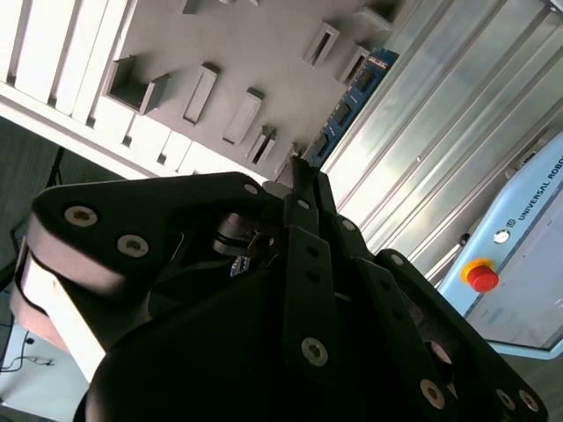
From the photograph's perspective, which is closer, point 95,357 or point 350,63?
point 95,357

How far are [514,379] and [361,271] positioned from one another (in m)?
0.049

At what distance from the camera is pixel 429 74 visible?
1.086 feet

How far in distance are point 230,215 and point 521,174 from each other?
1.106 feet

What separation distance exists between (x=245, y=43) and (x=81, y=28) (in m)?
0.152

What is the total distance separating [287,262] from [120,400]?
1.85 inches

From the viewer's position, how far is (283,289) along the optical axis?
80mm

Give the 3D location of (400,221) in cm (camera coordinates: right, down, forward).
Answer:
(14.2, 1.6, 41.1)

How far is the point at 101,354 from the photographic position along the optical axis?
0.211 feet

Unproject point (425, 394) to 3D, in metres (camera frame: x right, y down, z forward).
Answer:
(0.028, 0.037, 0.068)

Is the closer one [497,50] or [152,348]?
[152,348]

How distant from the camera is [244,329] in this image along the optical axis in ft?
0.238

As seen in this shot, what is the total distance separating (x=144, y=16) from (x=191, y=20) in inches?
1.62

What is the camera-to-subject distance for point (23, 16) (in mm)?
311

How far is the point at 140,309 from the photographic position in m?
0.075

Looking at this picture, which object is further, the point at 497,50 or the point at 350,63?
the point at 497,50

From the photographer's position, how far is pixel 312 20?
0.305 meters

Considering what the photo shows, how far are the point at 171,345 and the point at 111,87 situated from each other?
0.978 feet

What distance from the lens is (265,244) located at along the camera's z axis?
116 millimetres

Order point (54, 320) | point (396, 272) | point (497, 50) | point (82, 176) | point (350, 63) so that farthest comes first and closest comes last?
point (82, 176) → point (497, 50) → point (350, 63) → point (396, 272) → point (54, 320)

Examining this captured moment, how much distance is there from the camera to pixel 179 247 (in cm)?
10.4

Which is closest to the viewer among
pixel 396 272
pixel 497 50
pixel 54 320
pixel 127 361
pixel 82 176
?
pixel 127 361

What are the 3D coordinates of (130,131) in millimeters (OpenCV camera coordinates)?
(-157, -81, 365)
